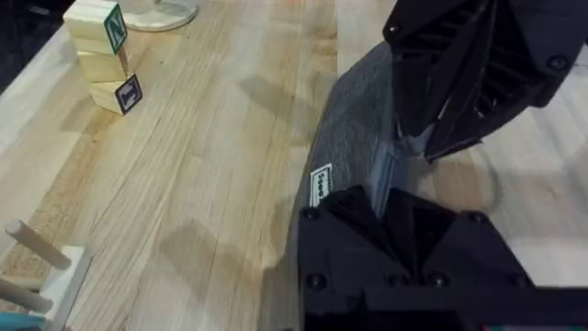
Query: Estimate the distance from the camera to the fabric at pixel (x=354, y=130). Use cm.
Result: ~21.8 cm.
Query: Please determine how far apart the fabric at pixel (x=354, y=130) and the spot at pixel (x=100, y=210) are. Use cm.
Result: ~19.8 cm.
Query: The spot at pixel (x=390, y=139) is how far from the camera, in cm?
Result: ~19.6 cm.
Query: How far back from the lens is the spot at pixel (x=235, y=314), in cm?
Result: ~22.4 cm.
